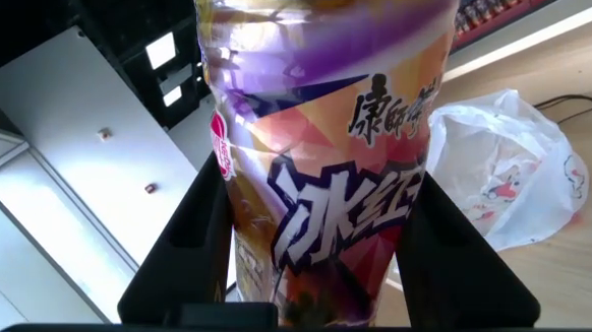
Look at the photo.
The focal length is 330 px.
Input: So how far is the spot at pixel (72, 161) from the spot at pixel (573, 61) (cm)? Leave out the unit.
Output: 351.9
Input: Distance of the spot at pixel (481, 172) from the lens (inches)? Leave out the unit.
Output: 23.4
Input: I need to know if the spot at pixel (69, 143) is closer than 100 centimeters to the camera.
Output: nope
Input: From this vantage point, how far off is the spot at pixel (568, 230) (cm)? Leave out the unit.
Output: 38.7
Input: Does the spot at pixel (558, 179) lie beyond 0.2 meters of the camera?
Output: yep
